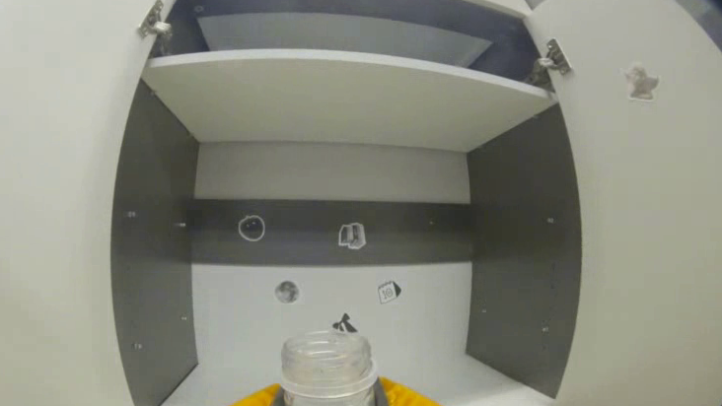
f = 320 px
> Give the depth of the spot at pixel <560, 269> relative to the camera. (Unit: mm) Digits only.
337
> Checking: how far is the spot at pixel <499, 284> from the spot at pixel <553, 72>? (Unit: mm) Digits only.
378
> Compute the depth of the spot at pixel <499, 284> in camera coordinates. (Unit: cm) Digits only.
47
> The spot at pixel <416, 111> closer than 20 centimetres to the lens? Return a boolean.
False
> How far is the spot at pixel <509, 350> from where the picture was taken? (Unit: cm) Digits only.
41
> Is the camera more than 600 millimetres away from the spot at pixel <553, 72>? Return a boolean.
False
